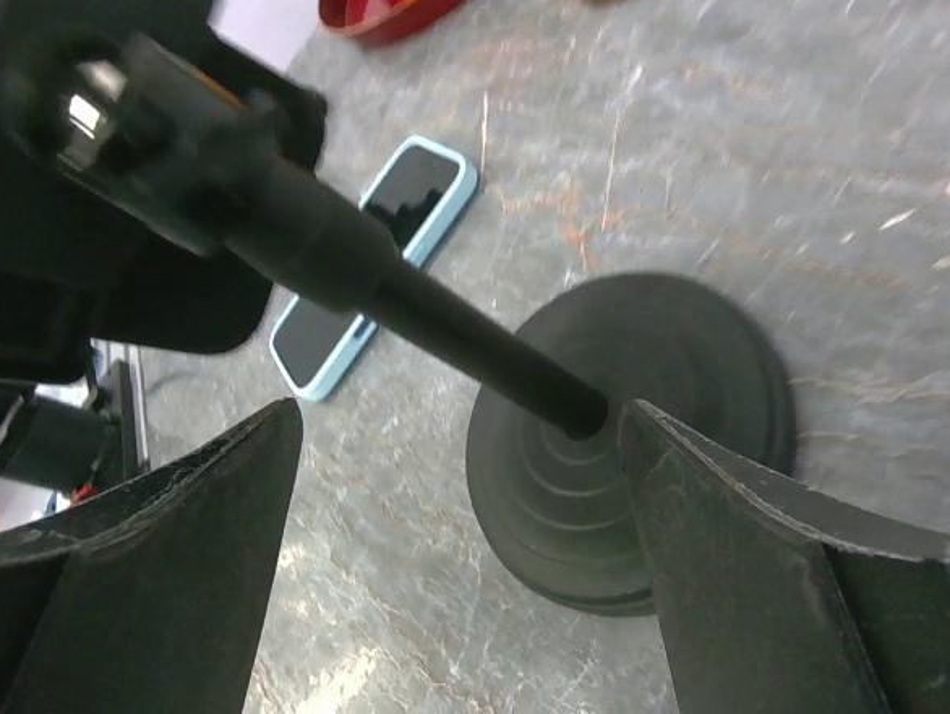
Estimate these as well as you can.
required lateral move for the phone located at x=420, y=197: left
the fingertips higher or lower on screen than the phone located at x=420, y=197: lower
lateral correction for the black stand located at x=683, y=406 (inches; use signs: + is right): +2.6
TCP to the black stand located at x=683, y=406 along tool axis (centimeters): 2.1
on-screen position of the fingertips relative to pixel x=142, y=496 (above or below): above
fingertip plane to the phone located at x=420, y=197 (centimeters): 18.7
